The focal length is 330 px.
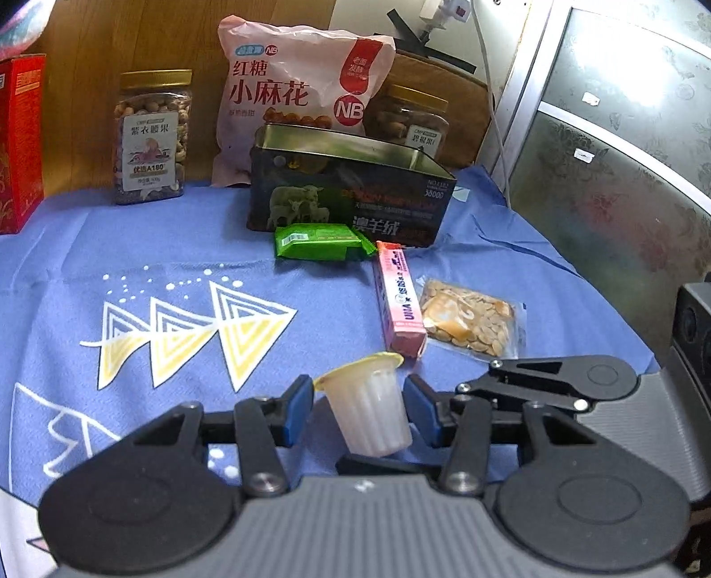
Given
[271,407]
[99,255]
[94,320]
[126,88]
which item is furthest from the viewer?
[126,88]

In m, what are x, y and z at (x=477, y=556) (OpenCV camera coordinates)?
(0.019, 0.042, 0.037)

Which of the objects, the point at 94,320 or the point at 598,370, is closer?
the point at 598,370

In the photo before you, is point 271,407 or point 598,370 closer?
point 271,407

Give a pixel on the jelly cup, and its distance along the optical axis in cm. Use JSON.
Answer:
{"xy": [366, 413], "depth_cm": 13.6}

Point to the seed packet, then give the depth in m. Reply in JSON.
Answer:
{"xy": [471, 319], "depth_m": 0.253}

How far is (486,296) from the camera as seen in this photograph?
28.8cm

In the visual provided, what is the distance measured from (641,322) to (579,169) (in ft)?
1.00

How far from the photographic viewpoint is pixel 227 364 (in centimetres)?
17.7

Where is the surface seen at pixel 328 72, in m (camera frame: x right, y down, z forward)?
(-0.036, -0.279, 0.363)

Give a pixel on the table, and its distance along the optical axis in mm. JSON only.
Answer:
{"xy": [133, 248], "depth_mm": 236}

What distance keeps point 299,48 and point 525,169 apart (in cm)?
49.9

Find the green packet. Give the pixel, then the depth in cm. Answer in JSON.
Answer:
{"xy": [319, 241], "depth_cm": 26.6}

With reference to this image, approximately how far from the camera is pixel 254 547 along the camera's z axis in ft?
0.13

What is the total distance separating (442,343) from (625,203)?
0.49 meters

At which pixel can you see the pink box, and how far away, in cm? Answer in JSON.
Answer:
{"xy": [400, 301], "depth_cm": 22.9}

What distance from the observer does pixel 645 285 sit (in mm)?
414

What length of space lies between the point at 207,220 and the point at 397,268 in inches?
7.75

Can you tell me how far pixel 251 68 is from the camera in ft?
1.06

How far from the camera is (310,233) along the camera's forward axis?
0.919 ft

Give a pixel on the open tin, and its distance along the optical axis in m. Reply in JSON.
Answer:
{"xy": [347, 194], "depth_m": 0.309}

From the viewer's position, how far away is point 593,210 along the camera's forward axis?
0.48 metres

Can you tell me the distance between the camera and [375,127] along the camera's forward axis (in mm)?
458
